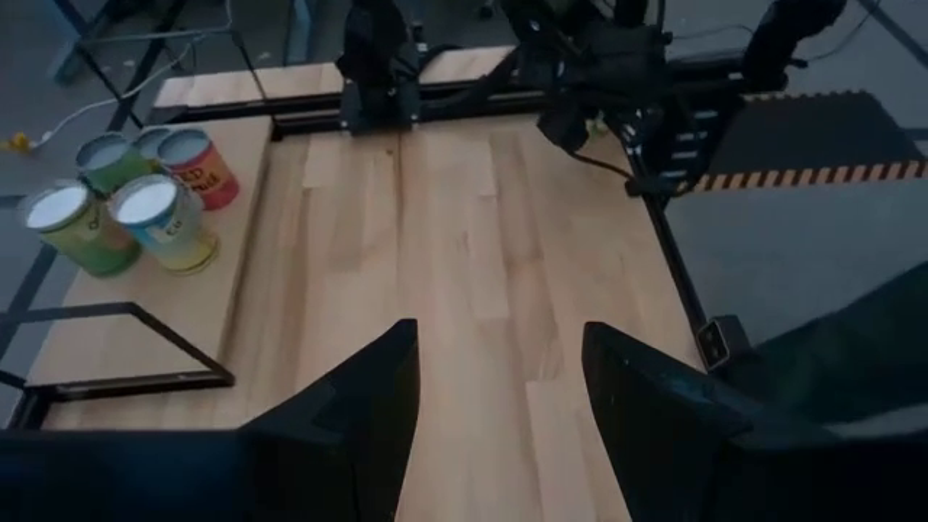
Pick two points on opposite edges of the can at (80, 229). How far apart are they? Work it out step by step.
Physical size ≈ 6.4 cm
Opposite edges: (60, 250), (104, 205)
Apparent size = √((104 - 60)² + (250 - 205)²) = 63 px
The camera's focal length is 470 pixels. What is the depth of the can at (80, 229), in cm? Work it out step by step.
Distance = focal length × physical size / apparent size = 470 × 6.4 / 63 = 47.7 cm
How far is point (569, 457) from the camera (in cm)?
47.0
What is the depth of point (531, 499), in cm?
45.1
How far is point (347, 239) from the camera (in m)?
0.630
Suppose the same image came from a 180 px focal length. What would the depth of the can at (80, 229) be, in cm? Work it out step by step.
Distance = focal length × physical size / apparent size = 180 × 6.4 / 63 = 18.3 cm
